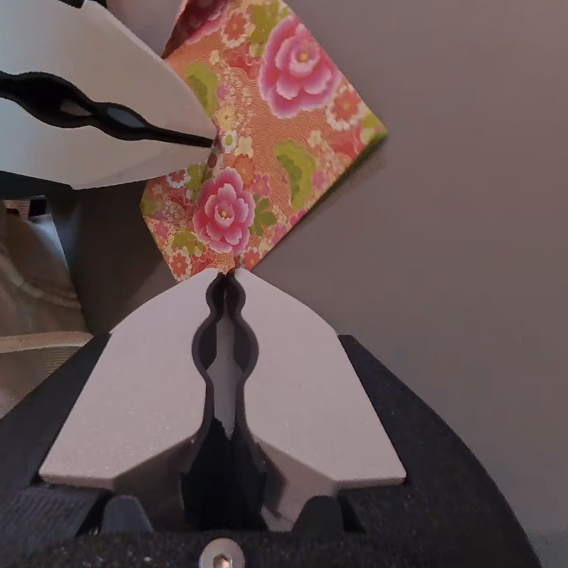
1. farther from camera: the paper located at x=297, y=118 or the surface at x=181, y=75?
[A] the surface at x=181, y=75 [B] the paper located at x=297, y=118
A
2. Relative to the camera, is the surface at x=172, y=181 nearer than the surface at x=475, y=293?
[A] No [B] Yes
A
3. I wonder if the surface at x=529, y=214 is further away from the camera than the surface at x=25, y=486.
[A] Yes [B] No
A
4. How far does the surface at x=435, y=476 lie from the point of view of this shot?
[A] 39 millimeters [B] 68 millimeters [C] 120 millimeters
B
